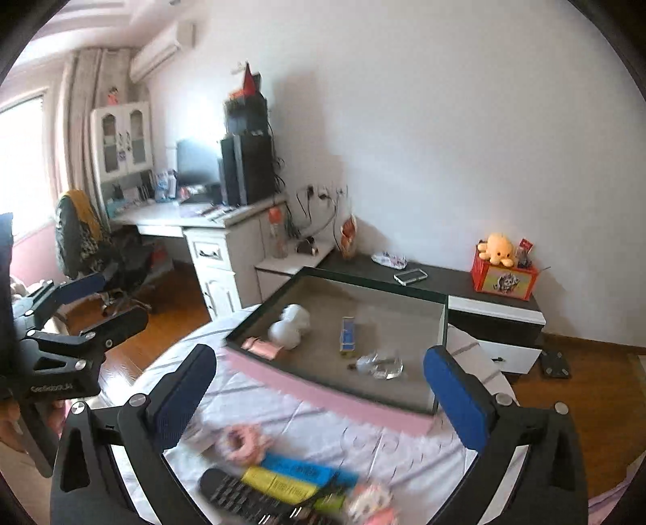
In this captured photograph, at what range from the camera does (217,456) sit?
0.685ft

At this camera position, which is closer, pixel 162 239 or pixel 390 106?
pixel 390 106

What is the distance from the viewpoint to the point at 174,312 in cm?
159.7

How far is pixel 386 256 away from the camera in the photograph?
129.7 cm

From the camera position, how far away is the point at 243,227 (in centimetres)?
111.1

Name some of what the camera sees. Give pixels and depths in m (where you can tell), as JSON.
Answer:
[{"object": "low dark cabinet", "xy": [485, 299], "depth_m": 0.943}, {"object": "phone", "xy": [410, 276], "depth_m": 1.142}, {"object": "blue carton", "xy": [348, 335], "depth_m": 0.365}, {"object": "black remote", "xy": [250, 499]}, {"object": "white figurine", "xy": [289, 327], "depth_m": 0.351}, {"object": "pink metallic can", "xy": [261, 347], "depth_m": 0.307}]

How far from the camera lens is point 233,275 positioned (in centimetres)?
111.3

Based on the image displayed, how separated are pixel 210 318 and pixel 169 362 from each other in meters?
1.298

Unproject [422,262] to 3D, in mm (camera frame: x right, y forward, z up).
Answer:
(566, 1268, 78)

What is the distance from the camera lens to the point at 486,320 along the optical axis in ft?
2.917

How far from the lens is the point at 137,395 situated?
62mm

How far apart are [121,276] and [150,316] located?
38.6 centimetres

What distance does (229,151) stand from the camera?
1.037 metres

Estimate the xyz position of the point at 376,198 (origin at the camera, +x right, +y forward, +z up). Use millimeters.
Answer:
(301, 1215, 400)

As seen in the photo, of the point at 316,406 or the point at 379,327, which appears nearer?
the point at 316,406

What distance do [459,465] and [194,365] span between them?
0.282 metres

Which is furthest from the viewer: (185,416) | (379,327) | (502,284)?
(502,284)

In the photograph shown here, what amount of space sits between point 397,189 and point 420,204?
13.9 cm
